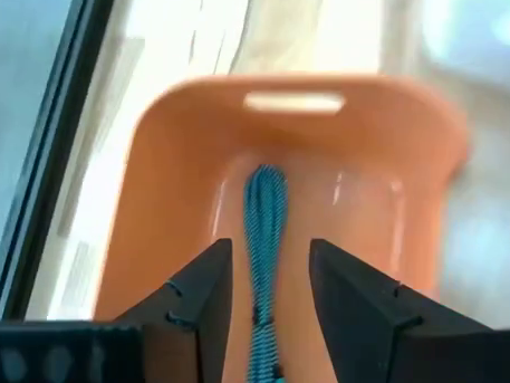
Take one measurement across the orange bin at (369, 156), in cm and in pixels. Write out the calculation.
Actual size ~ 14.3 cm
Edge pixels: (122, 191), (437, 260)
Apparent size = sqrt((437 - 122)**2 + (260 - 191)**2) = 322 px
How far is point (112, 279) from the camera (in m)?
0.172
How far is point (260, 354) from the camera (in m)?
0.201
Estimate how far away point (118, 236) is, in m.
0.174
